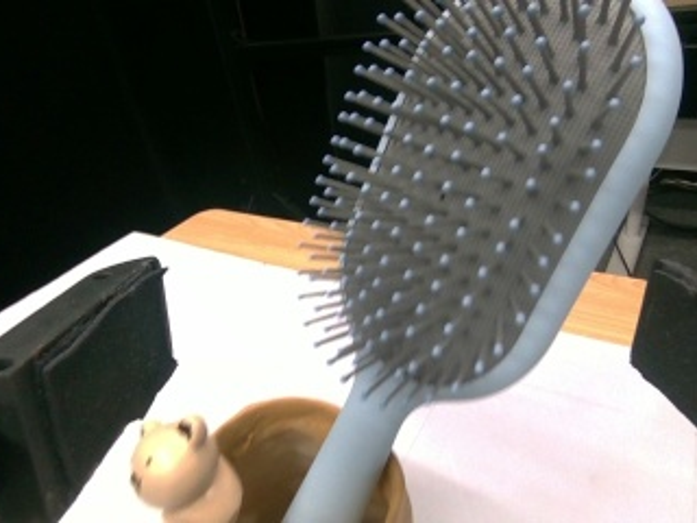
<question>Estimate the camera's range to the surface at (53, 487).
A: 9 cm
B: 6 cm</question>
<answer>B: 6 cm</answer>
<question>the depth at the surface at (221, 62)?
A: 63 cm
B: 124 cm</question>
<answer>B: 124 cm</answer>
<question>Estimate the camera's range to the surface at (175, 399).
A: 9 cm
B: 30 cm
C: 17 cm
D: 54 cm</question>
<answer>B: 30 cm</answer>
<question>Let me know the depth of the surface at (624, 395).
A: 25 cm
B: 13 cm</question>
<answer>A: 25 cm</answer>
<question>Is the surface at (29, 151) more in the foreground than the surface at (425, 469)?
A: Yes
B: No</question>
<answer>B: No</answer>
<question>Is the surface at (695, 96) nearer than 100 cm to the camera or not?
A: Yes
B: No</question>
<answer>B: No</answer>
